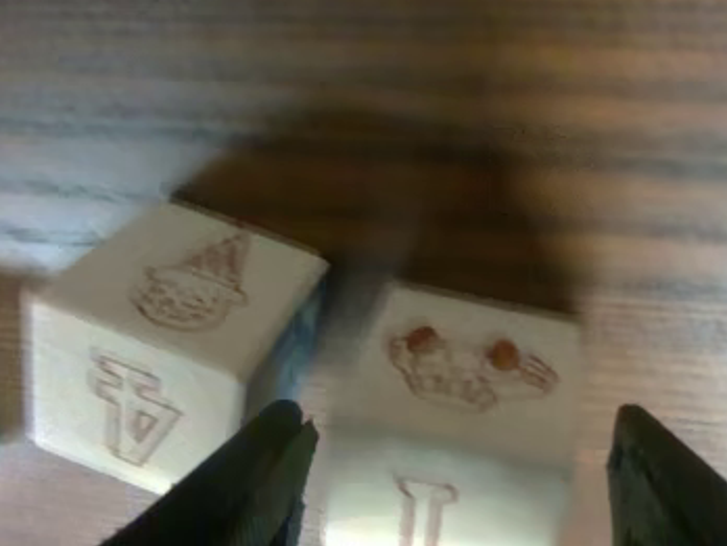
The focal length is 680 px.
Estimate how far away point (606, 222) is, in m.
0.098
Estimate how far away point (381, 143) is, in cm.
10.0
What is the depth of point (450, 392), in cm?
8.7
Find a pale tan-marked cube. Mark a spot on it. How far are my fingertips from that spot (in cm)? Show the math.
Where the fingertips would meet: at (452, 437), depth: about 9.5 cm
Pale tan-marked cube: at (452, 434), depth: about 8.1 cm
Ahead = object depth - fingertip depth = 8.1 - 9.5 = -1.4 cm
Right of the fingertips: about 0.0 cm
Down from the fingertips: about -0.5 cm
Straight-line distance = sqrt(ahead^2 + right^2 + down^2) = sqrt((-1.4)^2 + 0.0^2 + (-0.5)^2) = 1.5 cm
